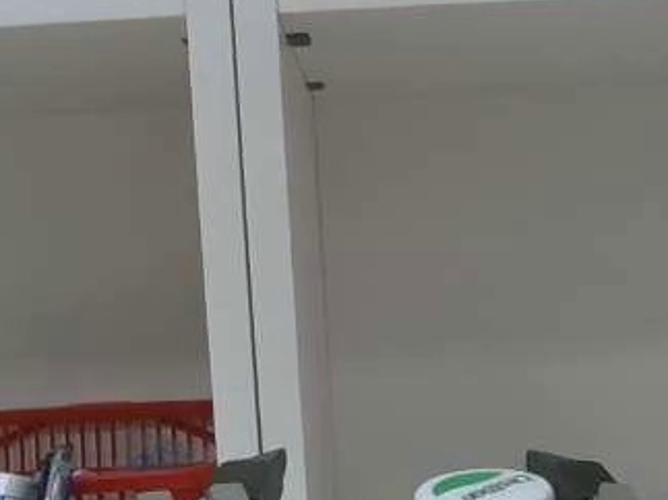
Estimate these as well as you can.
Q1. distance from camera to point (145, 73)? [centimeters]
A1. From where the picture was taken, point (145, 73) is about 45.3 cm away.

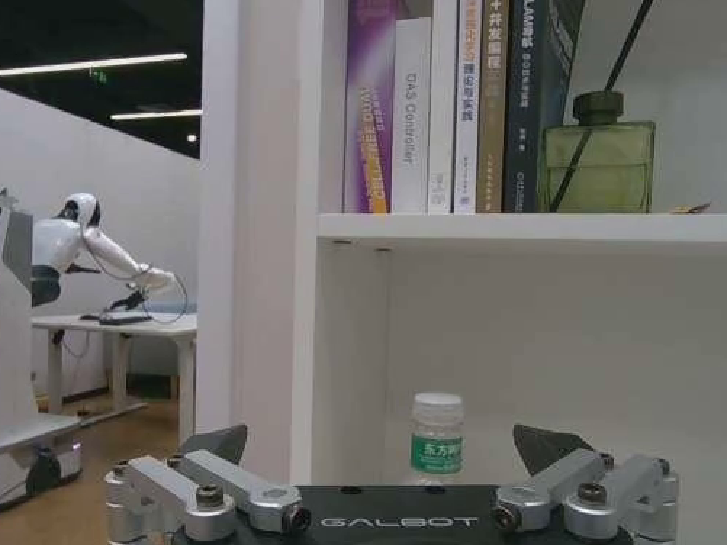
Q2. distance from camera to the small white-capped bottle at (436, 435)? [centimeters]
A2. From where the picture was taken, the small white-capped bottle at (436, 435) is about 43.0 cm away.

